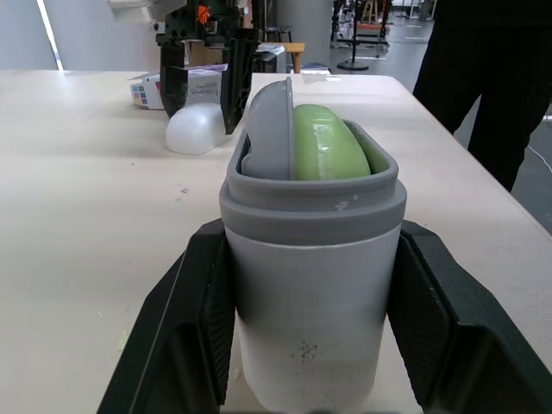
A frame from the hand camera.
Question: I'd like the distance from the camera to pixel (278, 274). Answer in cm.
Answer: around 7.1 centimeters

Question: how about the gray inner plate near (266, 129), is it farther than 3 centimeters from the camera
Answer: yes

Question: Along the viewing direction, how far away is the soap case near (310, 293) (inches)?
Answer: around 2.8 inches

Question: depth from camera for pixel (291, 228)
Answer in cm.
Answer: around 6.6 centimeters

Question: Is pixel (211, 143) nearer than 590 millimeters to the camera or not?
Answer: yes

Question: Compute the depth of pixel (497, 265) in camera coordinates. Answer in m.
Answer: around 0.176 meters

